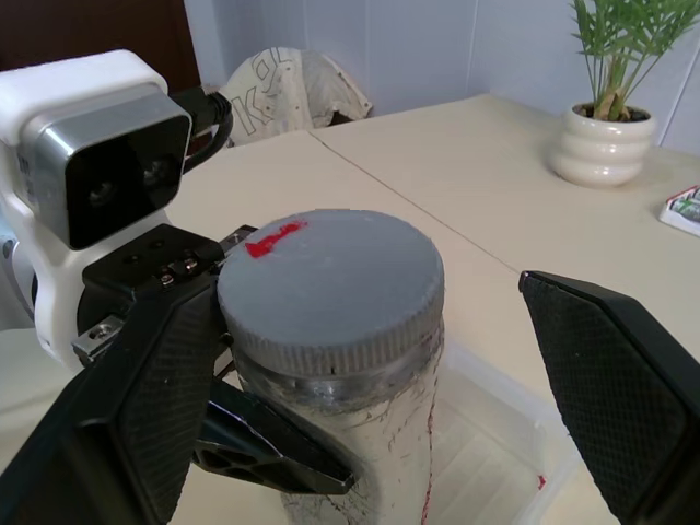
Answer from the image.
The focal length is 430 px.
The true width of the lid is 47mm.
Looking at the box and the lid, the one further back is the box.
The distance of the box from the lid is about 203mm.
